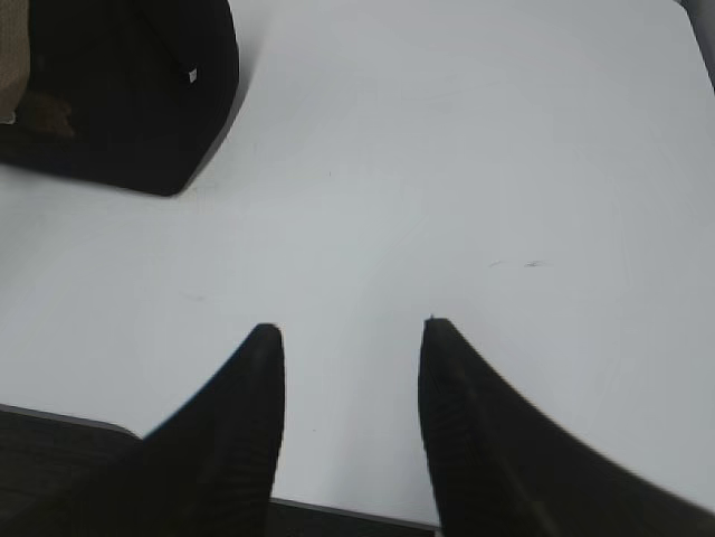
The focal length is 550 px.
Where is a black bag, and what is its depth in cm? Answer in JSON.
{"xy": [122, 90], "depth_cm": 36.9}
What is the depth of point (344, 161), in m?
0.452
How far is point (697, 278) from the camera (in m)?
0.398
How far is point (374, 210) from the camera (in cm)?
42.3
